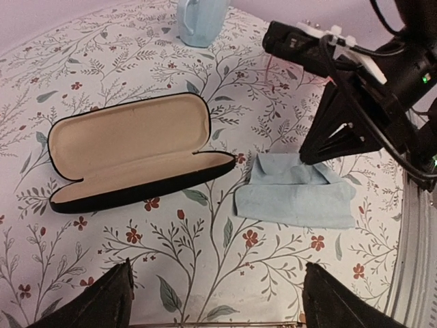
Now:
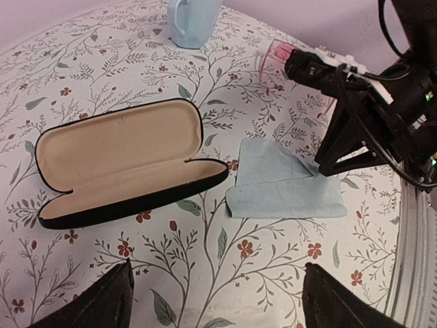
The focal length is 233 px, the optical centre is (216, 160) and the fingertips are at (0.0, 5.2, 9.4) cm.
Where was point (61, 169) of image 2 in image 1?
[72, 158]
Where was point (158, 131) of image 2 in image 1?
[168, 123]
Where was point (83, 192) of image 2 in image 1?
[93, 180]
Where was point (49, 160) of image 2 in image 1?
[61, 149]
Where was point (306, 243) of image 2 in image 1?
[309, 235]
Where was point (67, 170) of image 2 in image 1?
[78, 159]
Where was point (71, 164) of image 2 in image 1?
[82, 153]
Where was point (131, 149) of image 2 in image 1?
[141, 140]
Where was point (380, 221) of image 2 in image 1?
[382, 217]
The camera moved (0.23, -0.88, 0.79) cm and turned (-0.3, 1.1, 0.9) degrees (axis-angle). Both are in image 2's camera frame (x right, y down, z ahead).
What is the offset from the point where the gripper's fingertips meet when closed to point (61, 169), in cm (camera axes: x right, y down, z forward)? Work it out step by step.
Same point in image 1: (72, 158)
Lens distortion: too large to triangulate
Depth ≈ 17.8 cm
Right of the camera ≈ -14.0 cm
Down from the camera ≈ 0.8 cm
From the fingertips = (right, down, depth) - fingertips = (-14.0, 0.8, 17.8) - (0.0, 5.2, 9.4) = (-14.0, -4.4, 8.4) cm
Is that point where the fingertips would close? no
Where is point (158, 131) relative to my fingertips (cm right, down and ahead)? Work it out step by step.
Same point in image 1: (168, 123)
Lens distortion: small
Without the rotation = (168, 123) rotated by (0.3, -1.1, -0.9) degrees = (163, 122)
Parallax in y = 122 - 131 = -9 px, too small to triangulate
Depth ≈ 21.4 cm
Right of the camera ≈ -5.4 cm
Down from the camera ≈ -2.8 cm
From the fingertips = (right, down, depth) - fingertips = (-5.4, -2.8, 21.4) - (0.0, 5.2, 9.4) = (-5.4, -8.0, 12.0) cm
Is that point where the fingertips would close? no
